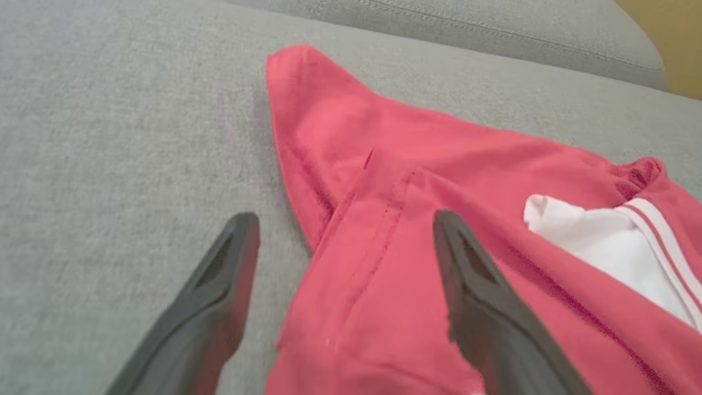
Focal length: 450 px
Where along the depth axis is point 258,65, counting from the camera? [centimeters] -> 23.3
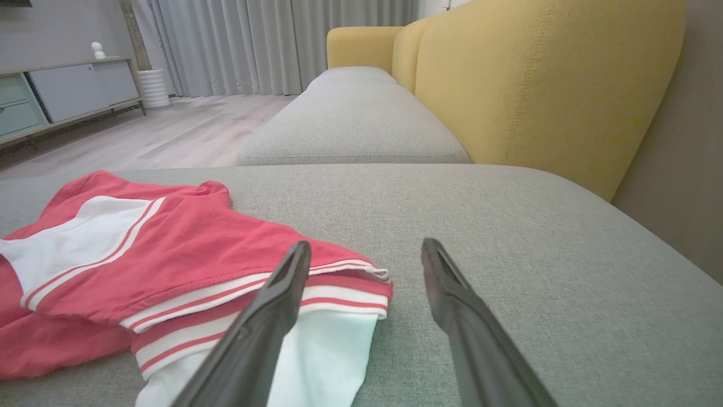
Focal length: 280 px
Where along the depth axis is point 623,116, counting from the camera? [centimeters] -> 50.1
